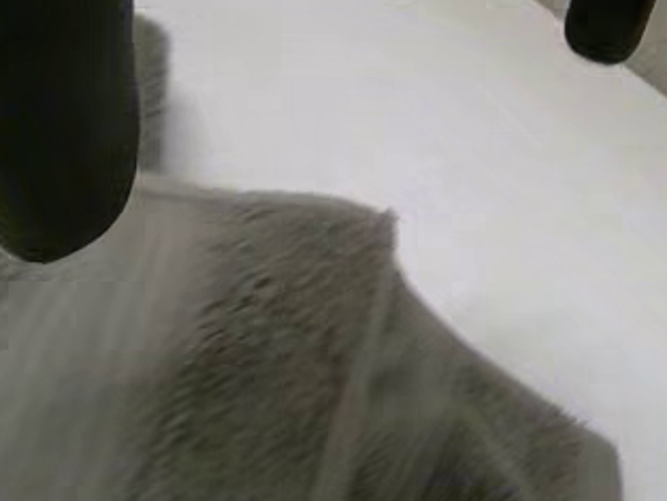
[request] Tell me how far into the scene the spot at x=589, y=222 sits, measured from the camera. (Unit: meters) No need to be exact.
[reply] 0.49m.
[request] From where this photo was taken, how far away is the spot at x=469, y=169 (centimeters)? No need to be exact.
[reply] 50cm.
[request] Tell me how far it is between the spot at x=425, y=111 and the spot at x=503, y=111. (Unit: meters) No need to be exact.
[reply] 0.06m.
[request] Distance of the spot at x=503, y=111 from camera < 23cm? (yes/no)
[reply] No.
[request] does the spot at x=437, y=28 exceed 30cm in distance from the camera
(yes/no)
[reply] Yes.
